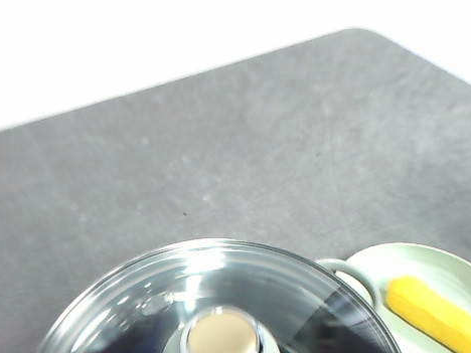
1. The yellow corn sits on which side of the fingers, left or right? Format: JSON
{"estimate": "right"}
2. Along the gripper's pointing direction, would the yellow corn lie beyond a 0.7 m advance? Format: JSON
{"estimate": false}
